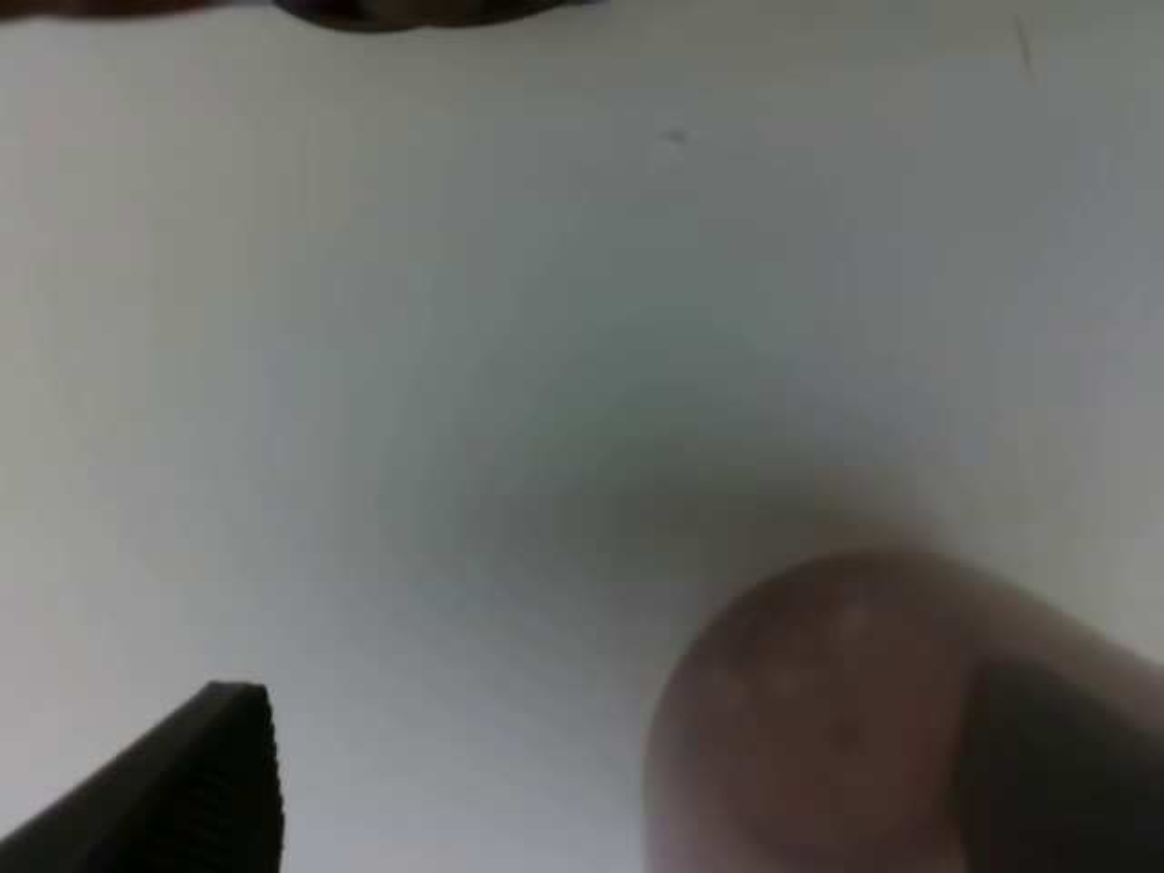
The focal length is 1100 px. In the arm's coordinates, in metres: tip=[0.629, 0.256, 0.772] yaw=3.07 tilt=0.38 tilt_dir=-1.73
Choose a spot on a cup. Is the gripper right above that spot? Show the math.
Cup: pixel (817, 728)
Going straight down, the gripper lands at: (606, 644)
Offset right in the picture ≈ 0.029 m
Offset up in the picture ≈ -0.010 m
Picture right, in the arm's axes = (cos(yaw), sin(yaw)) = (cos(3.07), sin(3.07)) = (-0.997, 0.072)
Picture up, in the arm's axes = (-sin(yaw), cos(yaw)) = (-0.072, -0.997)
Move = offset right · picture right + offset up · picture up = 0.029 · (-0.997, 0.072) + (-0.010) · (-0.072, -0.997) = (-0.028, 0.012) m
New position = tip + move = (0.629, 0.256) + (-0.028, 0.012) = (0.601, 0.268) m
Distance to move = √((-0.028)² + 0.012²) = 0.030 m
Lined up (within 0.02 m)? 0.030 ≥ 0.02, so no
